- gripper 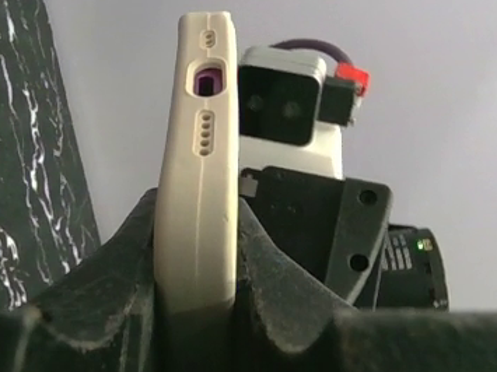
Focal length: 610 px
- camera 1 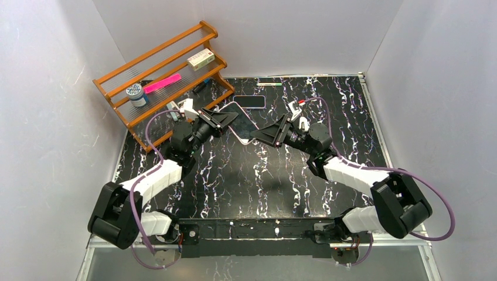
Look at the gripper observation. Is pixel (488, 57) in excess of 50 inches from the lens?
No.

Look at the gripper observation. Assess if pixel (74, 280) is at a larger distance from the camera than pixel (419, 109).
No.

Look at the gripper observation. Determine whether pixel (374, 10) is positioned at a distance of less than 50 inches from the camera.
Yes.

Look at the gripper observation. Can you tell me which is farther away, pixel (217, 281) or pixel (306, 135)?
pixel (306, 135)

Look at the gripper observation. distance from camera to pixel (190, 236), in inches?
3.9

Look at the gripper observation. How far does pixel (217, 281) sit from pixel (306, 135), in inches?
7.9

